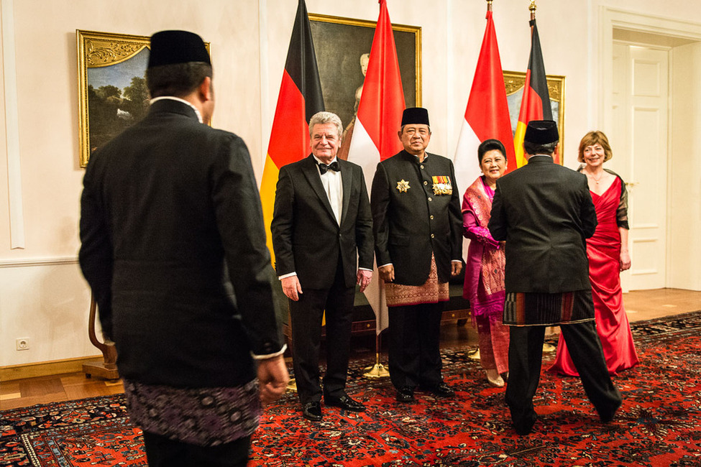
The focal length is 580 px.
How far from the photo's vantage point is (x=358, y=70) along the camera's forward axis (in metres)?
5.08

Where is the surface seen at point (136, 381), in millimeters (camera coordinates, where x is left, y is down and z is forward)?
(514, 355, 1395)

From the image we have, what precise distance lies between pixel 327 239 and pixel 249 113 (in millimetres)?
1994

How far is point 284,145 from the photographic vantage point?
3.91 meters

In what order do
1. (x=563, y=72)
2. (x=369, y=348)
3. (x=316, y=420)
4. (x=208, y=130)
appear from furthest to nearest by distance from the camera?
1. (x=563, y=72)
2. (x=369, y=348)
3. (x=316, y=420)
4. (x=208, y=130)

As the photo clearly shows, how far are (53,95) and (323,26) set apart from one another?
7.22 ft

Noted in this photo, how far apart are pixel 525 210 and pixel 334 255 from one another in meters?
1.01

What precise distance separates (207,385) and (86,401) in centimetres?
255

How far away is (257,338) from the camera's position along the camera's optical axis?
132 cm

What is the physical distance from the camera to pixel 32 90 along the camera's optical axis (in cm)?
405

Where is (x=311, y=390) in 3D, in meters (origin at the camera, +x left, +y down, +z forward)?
(0.21, 0.85, 3.15)

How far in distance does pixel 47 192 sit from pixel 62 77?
82 cm

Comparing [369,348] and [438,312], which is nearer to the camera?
[438,312]

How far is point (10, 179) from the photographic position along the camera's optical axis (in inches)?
158

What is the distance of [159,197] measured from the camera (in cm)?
131

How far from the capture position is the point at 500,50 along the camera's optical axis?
5.83 metres

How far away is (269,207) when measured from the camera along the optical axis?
3889 mm

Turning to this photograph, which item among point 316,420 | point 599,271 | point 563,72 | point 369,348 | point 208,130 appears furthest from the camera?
point 563,72

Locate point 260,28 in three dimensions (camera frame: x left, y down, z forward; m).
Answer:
(0.73, -1.66, 4.70)

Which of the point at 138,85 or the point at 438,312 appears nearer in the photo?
the point at 438,312

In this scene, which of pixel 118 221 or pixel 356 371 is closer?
pixel 118 221

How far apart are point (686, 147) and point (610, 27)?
2.12 metres

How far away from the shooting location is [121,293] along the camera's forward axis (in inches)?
54.0
